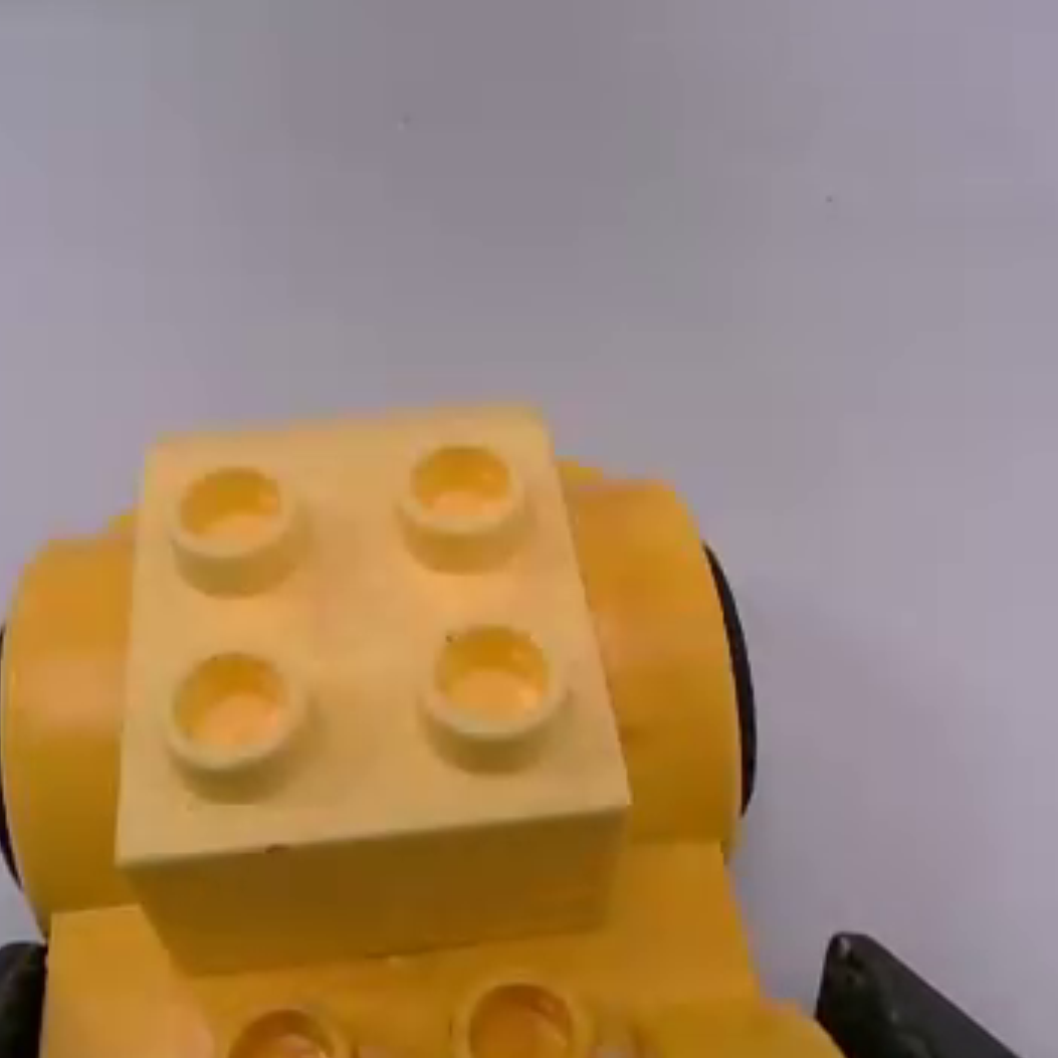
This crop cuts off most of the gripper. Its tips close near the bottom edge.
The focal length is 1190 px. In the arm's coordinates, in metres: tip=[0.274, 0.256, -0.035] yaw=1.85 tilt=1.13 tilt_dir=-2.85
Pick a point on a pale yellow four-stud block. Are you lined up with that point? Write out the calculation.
Pale yellow four-stud block: pixel (369, 631)
Where the gripper would land if lowered vertically: (446, 1011)
Error right in the image ~ -0.004 m
Error up in the image ~ 0.014 m
Image right, in the arm's axes = (cos(yaw), sin(yaw)) = (cos(1.85), sin(1.85)) = (-0.276, 0.961)
Image up, in the arm's axes = (-sin(yaw), cos(yaw)) = (-0.961, -0.276)
Move = error right * image right + error up * image up = -0.004 * (-0.276, 0.961) + 0.014 * (-0.961, -0.276) = (-0.012, -0.008) m
Target = tip + move = (0.274, 0.256) + (-0.012, -0.008) = (0.262, 0.248) m
Length of the move = sqrt((-0.012)**2 + (-0.008)**2) = 0.014 m
Lined up (within 0.02 m)? 0.014 < 0.02, so yes
